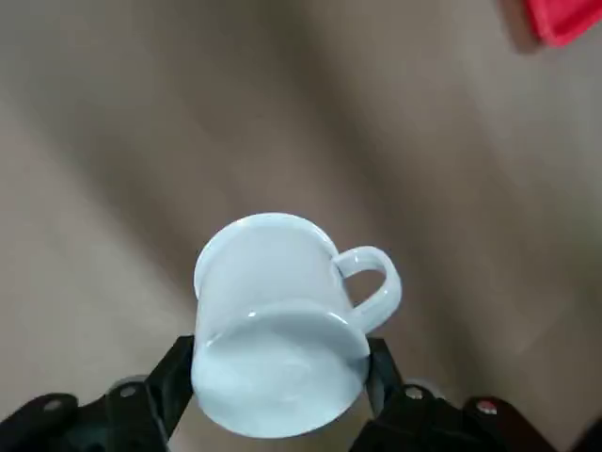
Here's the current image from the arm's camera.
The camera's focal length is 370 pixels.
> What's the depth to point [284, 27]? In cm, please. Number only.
40.6
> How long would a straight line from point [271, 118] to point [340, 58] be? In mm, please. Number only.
112
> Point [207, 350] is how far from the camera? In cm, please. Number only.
12.2
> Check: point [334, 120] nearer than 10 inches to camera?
no
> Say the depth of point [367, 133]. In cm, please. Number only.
46.0
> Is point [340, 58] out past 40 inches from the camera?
no
